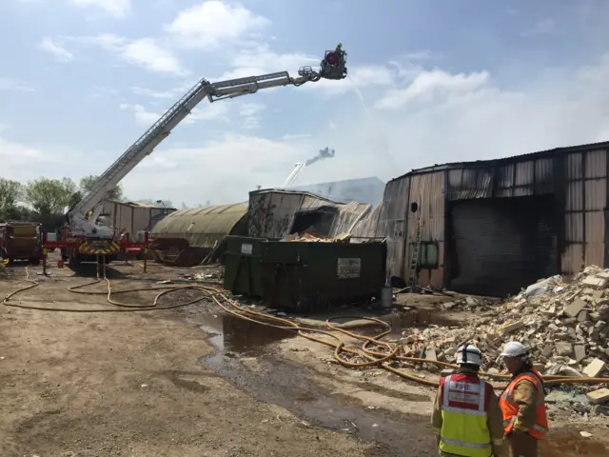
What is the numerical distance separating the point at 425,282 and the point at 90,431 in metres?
13.9

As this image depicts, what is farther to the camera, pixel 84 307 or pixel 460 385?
pixel 84 307

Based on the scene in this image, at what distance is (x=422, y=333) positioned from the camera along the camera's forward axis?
8.55 m

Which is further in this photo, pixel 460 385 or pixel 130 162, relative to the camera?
pixel 130 162

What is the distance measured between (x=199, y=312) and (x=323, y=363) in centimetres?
531

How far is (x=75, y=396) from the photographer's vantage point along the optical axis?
5.42 m

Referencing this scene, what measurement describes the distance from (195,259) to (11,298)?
14470 millimetres

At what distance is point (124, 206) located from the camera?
36688 millimetres

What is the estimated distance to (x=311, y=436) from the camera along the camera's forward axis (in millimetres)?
4625

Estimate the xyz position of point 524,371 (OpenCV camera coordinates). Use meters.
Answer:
(1.58, 1.03, 3.33)

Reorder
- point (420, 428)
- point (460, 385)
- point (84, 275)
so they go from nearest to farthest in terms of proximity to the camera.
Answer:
point (460, 385) → point (420, 428) → point (84, 275)

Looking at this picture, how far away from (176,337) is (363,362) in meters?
3.68

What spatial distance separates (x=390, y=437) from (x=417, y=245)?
1288cm

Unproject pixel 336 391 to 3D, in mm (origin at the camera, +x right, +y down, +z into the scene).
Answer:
(416, 2128, 6039)

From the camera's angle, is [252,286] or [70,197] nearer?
[252,286]

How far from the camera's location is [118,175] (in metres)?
19.9

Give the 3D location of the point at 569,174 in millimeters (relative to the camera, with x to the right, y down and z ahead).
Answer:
(7516, -1525, 13133)

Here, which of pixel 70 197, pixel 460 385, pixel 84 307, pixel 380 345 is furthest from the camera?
pixel 70 197

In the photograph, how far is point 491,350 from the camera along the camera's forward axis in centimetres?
718

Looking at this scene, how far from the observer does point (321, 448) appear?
14.3 ft

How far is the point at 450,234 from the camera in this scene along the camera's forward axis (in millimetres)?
16219

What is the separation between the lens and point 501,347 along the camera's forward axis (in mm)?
7289

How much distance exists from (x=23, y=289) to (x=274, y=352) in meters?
8.99
